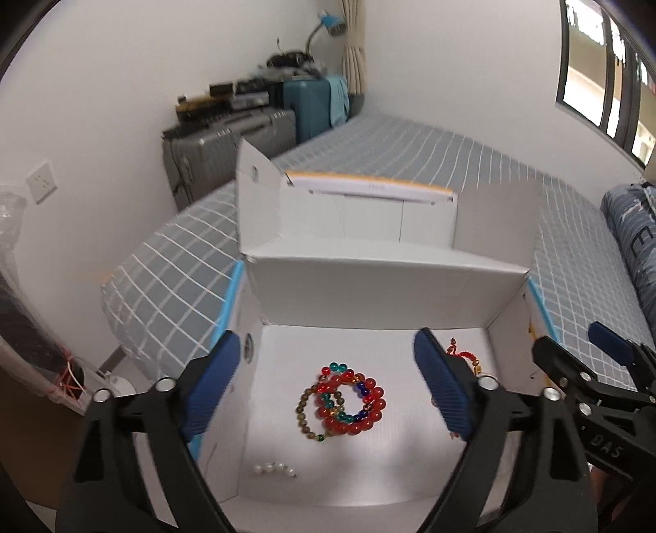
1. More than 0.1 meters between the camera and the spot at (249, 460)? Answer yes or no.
yes
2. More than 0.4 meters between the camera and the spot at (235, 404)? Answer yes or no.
no
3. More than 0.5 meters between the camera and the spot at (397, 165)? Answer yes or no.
yes
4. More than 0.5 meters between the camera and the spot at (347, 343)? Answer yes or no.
no
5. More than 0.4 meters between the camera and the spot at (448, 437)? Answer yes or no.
no
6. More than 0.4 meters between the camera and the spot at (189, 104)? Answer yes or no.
yes
